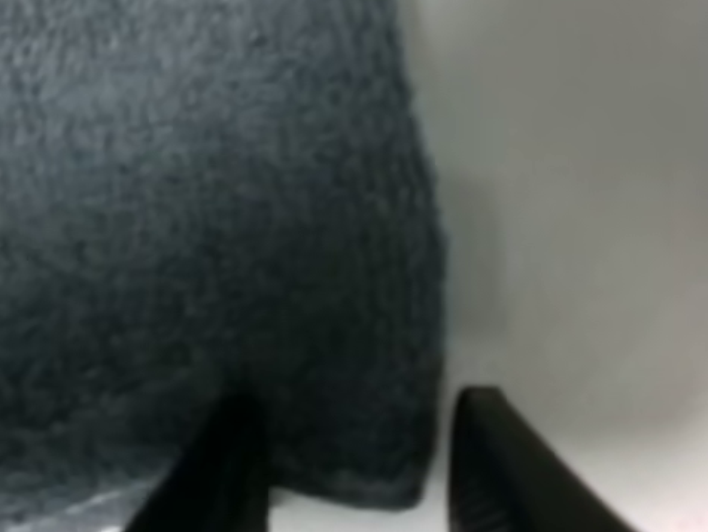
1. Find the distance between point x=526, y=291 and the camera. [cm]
12.1 cm
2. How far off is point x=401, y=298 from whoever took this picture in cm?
11.6 cm
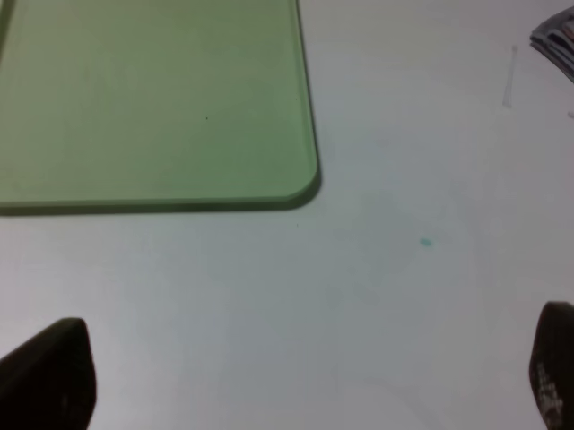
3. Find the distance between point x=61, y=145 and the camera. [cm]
43.1 cm
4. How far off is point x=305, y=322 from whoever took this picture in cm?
37.4 cm
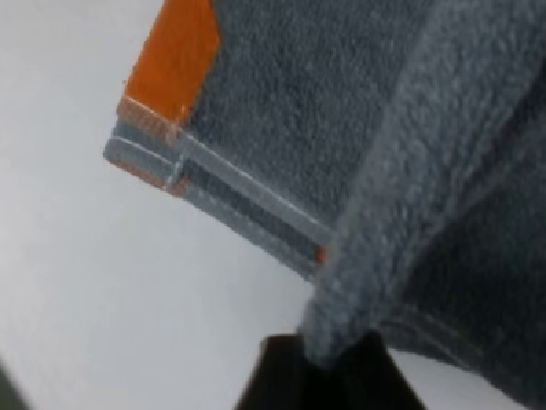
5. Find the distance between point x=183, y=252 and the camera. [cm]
24.4 cm
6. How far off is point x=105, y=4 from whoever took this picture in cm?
23.9 cm
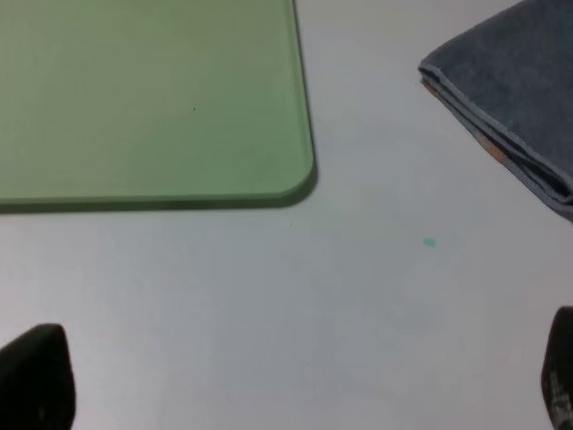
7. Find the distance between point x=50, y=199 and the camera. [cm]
39.8 cm
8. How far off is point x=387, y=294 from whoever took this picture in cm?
39.4 cm
